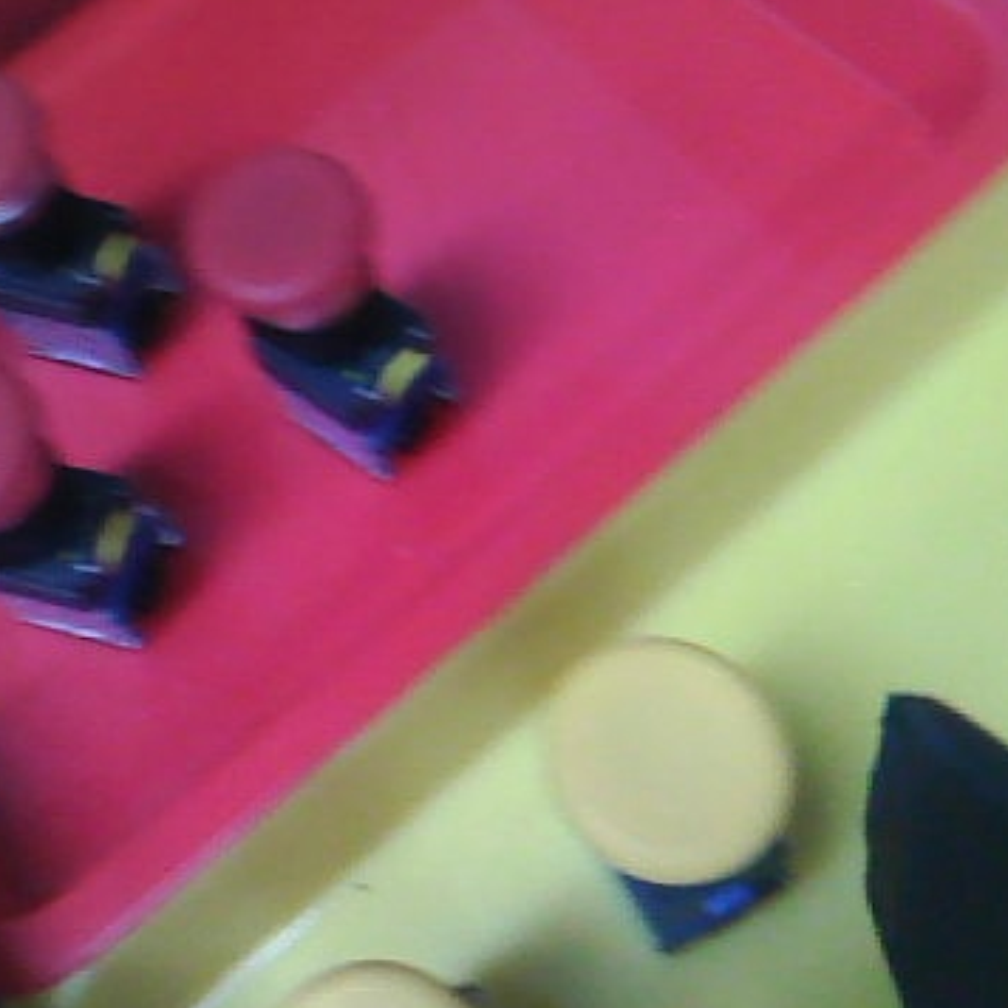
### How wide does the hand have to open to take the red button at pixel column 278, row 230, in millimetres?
37 millimetres.

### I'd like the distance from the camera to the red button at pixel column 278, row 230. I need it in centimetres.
27.2 centimetres.

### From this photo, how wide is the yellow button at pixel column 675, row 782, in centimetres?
3.6 centimetres.

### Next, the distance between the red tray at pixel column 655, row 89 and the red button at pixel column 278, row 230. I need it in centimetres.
13.9 centimetres.

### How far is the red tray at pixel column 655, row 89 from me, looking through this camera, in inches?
14.4 inches.

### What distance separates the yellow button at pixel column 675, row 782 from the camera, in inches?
8.5 inches.

